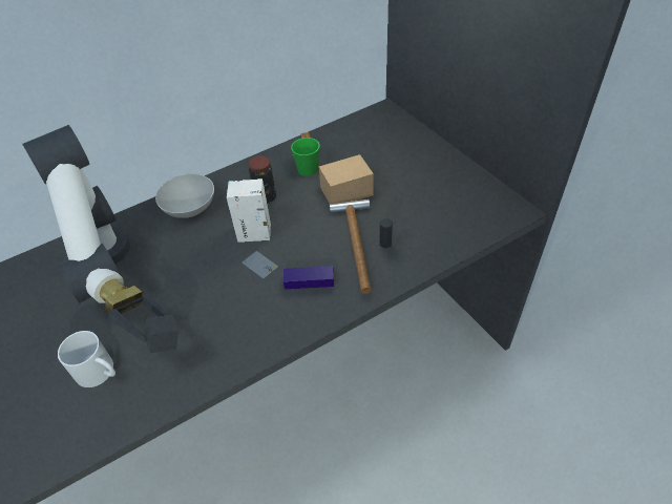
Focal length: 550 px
### Report the depth value at the mug at column 80, row 353. Roughly is fine.
~124 centimetres

### How much is the distance from the block at column 308, row 277 to the card at column 259, row 265? Roughly is fine.
~15 centimetres

### In the actual world, the mug at column 80, row 353 is how far from the cylinder at column 385, row 233? Roughly is fine.
~79 centimetres

### How far from the camera would you say the card at column 259, row 265 is? Roughly is fine.
~143 centimetres

